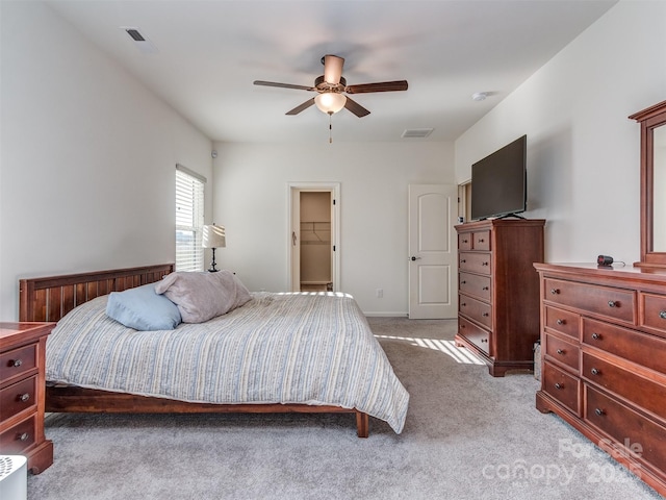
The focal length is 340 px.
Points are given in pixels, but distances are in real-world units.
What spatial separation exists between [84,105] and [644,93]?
3.74 m

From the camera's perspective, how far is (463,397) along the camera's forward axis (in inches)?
98.1

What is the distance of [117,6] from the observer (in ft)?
7.30

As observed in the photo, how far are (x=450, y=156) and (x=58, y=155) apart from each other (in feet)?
15.6

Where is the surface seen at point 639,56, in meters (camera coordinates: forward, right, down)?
(2.10, 1.86, -1.17)

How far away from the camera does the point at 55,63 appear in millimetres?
2285

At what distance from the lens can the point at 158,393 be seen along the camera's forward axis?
1943mm

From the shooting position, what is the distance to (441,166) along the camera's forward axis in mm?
5273

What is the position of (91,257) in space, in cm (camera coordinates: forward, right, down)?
(262, -184, 6)

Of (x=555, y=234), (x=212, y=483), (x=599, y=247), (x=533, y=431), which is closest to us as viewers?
(x=212, y=483)

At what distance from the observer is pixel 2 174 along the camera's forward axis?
1912 millimetres

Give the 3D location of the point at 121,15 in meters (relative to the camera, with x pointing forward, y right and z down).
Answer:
(2.31, -1.42, -1.57)

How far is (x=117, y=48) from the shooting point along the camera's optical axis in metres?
2.72

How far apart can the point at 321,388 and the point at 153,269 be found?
7.74 feet

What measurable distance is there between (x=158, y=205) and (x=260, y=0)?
229 cm

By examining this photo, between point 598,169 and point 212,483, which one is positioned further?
point 598,169

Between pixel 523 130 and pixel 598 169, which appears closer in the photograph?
pixel 598 169

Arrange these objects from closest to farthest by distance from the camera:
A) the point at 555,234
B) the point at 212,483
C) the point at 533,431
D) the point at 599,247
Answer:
the point at 212,483, the point at 533,431, the point at 599,247, the point at 555,234

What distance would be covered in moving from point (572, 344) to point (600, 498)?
75 cm

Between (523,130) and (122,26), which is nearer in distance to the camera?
(122,26)

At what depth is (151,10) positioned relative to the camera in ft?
7.45

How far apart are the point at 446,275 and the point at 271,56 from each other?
12.2 feet

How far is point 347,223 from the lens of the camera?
5.27m
